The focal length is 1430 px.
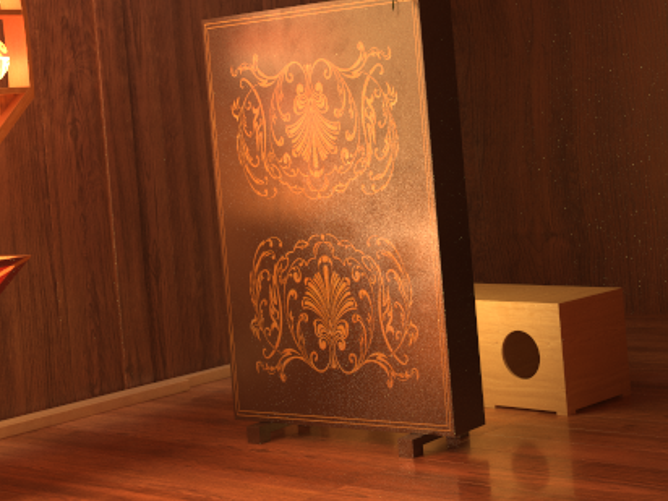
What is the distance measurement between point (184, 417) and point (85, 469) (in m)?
0.64

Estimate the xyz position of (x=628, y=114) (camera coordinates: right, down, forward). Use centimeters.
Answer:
(123, -57, 592)

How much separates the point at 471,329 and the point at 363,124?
2.08 ft

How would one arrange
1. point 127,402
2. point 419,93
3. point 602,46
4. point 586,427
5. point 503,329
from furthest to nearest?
point 602,46 → point 127,402 → point 503,329 → point 586,427 → point 419,93

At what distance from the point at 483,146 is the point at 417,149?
2682 millimetres

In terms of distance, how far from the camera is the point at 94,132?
5.05 m

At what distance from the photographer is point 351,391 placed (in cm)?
407

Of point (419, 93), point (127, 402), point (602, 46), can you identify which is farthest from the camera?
point (602, 46)

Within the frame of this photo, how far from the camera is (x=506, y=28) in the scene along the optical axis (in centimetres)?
629

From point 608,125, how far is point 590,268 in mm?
625

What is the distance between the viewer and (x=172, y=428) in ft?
15.0

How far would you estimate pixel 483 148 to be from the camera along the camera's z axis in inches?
254

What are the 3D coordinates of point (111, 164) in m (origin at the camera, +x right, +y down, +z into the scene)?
(-0.78, -0.31, 5.08)

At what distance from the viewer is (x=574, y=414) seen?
423cm

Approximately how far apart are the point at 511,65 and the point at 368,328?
261cm

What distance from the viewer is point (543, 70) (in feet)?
20.3

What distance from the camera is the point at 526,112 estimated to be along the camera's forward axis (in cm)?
627

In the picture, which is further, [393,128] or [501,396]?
[501,396]

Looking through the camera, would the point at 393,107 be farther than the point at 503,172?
No

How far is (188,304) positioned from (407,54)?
6.12 ft

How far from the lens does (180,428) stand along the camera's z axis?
15.0 ft

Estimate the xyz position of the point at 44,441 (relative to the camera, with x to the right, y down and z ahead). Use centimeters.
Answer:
(-89, 59, 457)

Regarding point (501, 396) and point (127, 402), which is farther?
point (127, 402)
